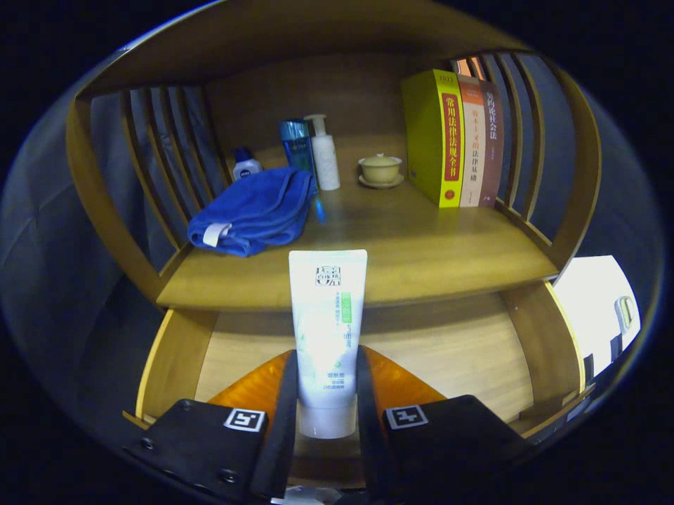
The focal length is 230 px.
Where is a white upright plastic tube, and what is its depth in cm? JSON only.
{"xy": [326, 322], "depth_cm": 12.2}
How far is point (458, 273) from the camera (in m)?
0.22
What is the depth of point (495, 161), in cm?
25.9
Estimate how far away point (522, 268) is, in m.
0.20
